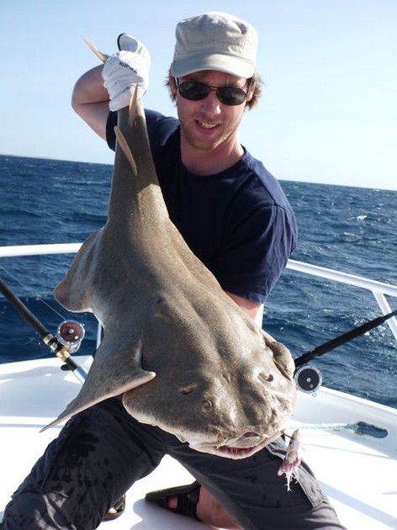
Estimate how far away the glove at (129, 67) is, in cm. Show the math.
Endpoints: (125, 33), (116, 111)
Actual span ≈ 14.9 cm
Span in the image = √((125 − 116)² + (111 − 33)²) = 79 px
Focal length ≈ 720 px
Depth = focal length × actual span ÷ span in the image = 720 × 14.9 ÷ 79 = 135.8 cm
